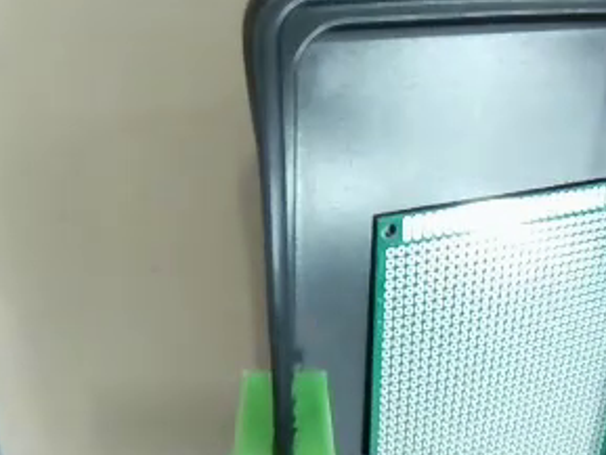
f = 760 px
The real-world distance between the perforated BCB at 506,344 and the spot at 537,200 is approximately 4 cm.
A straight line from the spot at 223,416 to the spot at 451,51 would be 12 cm long.
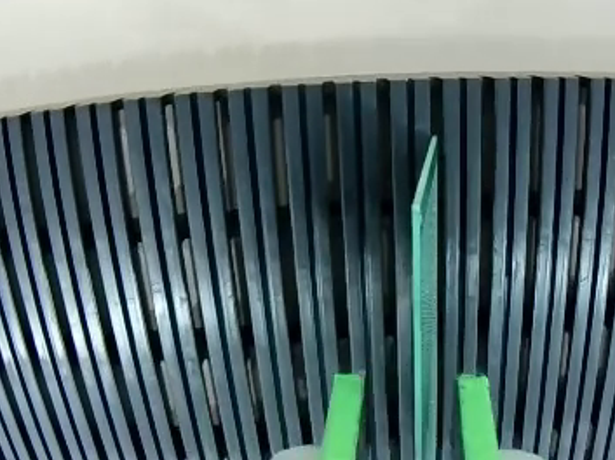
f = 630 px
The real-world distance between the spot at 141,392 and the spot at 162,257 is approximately 5 cm.
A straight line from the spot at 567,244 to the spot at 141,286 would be 14 cm long.
